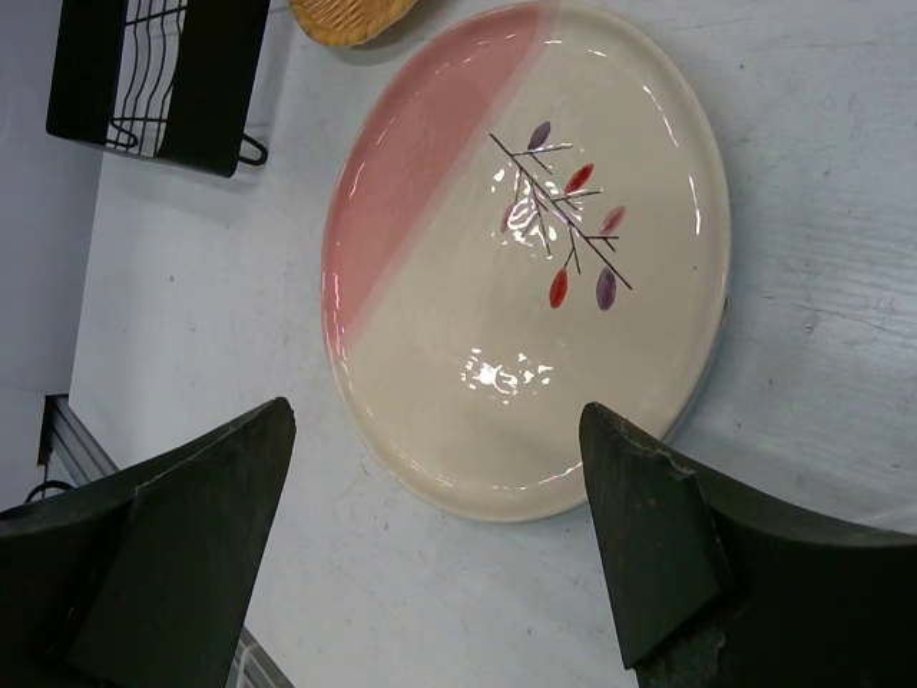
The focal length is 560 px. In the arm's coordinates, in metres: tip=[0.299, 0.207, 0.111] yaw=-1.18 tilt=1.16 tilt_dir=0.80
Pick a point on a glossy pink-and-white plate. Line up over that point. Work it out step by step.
Glossy pink-and-white plate: pixel (526, 257)
Where the gripper would land: (605, 416)
Gap right in the image ≈ -0.021 m
Gap up in the image ≈ 0.063 m
Image right, in the arm's axes = (cos(yaw), sin(yaw)) = (cos(-1.18), sin(-1.18)) = (0.381, -0.925)
Image up, in the arm's axes = (-sin(yaw), cos(yaw)) = (0.925, 0.381)
Move = gap right × image right + gap up × image up = -0.021 × (0.381, -0.925) + 0.063 × (0.925, 0.381) = (0.050, 0.043) m
Goal = tip + move = (0.299, 0.207) + (0.050, 0.043) = (0.349, 0.250) m
Distance to move = √(0.050² + 0.043²) = 0.066 m
Lined up before the move (within 0.02 m)? 0.066 ≥ 0.02, so no
